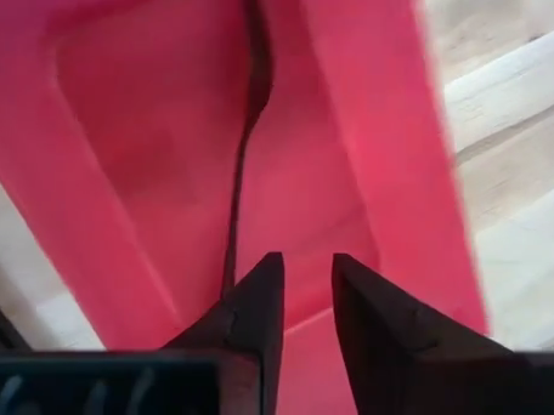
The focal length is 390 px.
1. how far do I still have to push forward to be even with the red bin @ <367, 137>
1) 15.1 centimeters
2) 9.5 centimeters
2
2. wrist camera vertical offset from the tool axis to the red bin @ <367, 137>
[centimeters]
1.8 centimeters up
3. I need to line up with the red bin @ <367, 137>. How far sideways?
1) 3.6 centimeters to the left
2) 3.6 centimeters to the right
2
